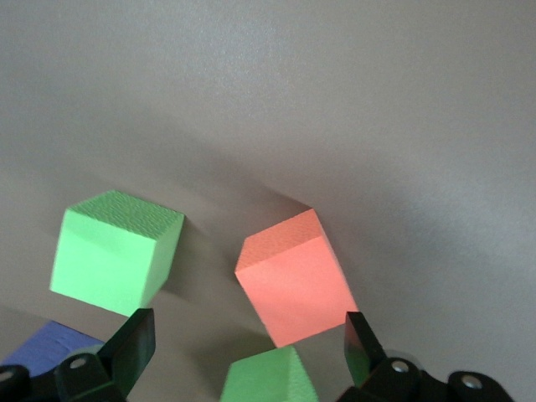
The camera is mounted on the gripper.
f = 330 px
to get centred horizontally in the frame, the green block at [118, 240] needs to go right.
To avoid the orange block at [289, 272], the gripper should sidestep left.
